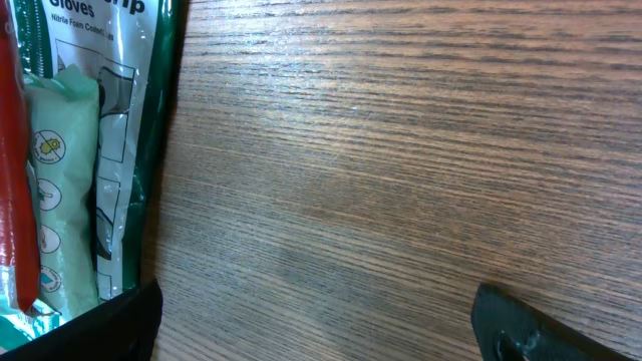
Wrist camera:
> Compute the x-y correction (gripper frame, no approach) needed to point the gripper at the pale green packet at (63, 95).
9.8 cm to the left; 4.9 cm up.
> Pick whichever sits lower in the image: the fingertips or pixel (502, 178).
The fingertips.
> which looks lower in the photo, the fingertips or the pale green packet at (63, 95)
The fingertips.
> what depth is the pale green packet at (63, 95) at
12.4 cm.
